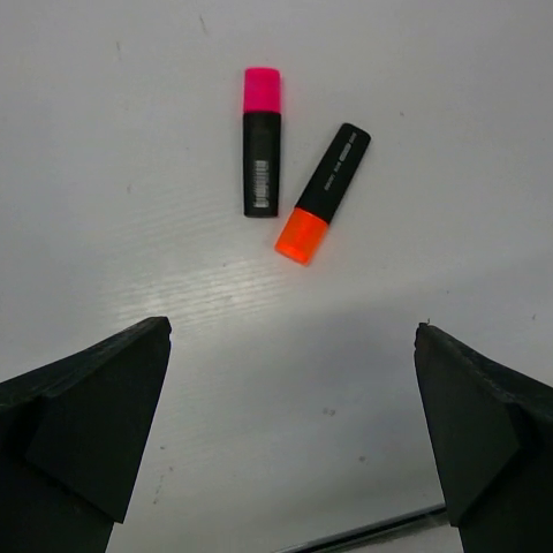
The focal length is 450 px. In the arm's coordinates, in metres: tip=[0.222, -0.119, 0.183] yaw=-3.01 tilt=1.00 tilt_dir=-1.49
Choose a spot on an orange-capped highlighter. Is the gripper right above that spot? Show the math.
Orange-capped highlighter: pixel (305, 227)
Where the gripper would land: (281, 332)
Gap right in the image ≈ 0.015 m
Gap up in the image ≈ 0.071 m
Image right, in the arm's axes = (cos(yaw), sin(yaw)) = (cos(-3.01), sin(-3.01)) = (-0.991, -0.131)
Image up, in the arm's axes = (-sin(yaw), cos(yaw)) = (0.131, -0.991)
Move = gap right × image right + gap up × image up = 0.015 × (-0.991, -0.131) + 0.071 × (0.131, -0.991) = (-0.006, -0.072) m
Target = tip + move = (0.222, -0.119) + (-0.006, -0.072) = (0.216, -0.191) m
Length of the move = √((-0.006)² + (-0.072)²) = 0.072 m
Lined up (within 0.02 m)? 0.072 ≥ 0.02, so no
